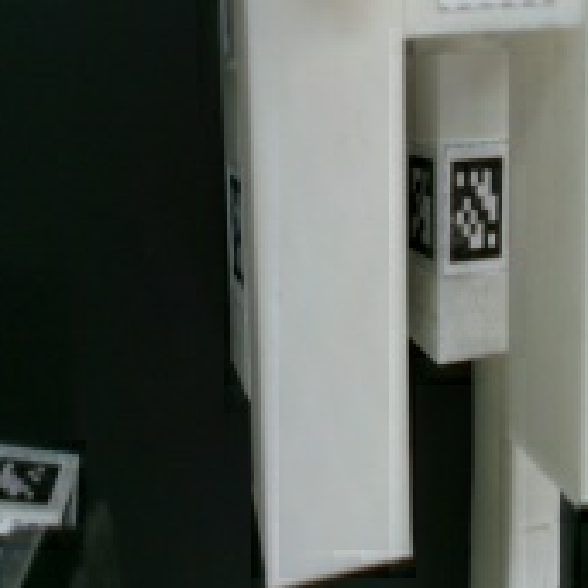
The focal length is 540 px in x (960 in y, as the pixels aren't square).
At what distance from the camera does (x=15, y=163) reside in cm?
18.8

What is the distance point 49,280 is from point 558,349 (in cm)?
16.2

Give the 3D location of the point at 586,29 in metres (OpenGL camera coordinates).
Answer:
(0.060, 0.030, -0.109)

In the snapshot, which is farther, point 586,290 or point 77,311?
point 77,311

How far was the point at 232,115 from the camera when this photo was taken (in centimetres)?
18.0

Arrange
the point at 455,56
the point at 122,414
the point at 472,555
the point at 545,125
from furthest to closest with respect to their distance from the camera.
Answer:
the point at 472,555 → the point at 122,414 → the point at 455,56 → the point at 545,125

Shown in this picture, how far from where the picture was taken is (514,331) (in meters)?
0.141

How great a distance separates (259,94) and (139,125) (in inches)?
4.20

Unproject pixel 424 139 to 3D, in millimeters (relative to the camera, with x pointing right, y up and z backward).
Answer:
(46, 31, -190)

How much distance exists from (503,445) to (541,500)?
0.018m

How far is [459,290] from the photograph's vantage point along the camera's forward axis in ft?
0.610

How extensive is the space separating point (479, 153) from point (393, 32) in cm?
9.2

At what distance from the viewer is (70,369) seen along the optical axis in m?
0.198

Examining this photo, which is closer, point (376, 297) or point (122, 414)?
point (376, 297)

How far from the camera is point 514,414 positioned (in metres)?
0.143

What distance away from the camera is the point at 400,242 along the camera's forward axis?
0.106 m

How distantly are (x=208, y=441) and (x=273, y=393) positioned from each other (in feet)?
0.367

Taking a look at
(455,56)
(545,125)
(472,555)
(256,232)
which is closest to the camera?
(256,232)

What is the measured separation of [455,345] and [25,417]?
0.152 metres

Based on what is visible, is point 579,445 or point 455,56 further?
point 455,56

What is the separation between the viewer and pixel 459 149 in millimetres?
181

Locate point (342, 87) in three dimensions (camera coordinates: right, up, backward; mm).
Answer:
(9, 22, -101)

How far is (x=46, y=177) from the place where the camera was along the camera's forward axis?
190 millimetres
